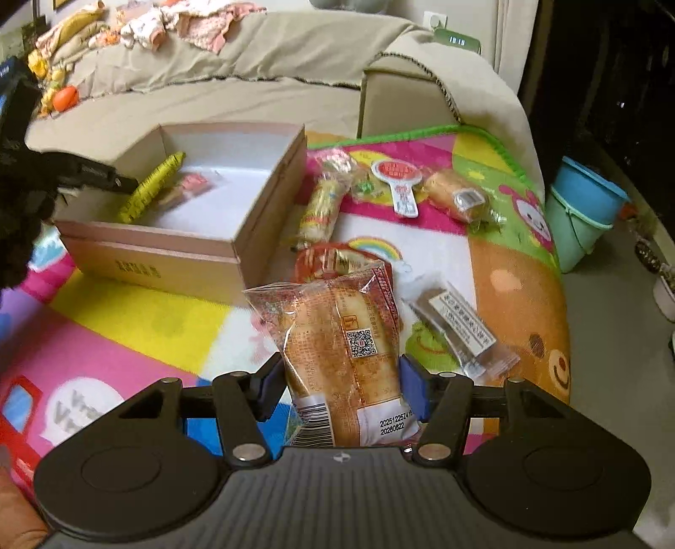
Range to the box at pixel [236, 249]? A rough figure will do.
19 centimeters
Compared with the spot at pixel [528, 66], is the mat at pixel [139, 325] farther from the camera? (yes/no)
No
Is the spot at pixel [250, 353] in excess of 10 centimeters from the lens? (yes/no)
Yes
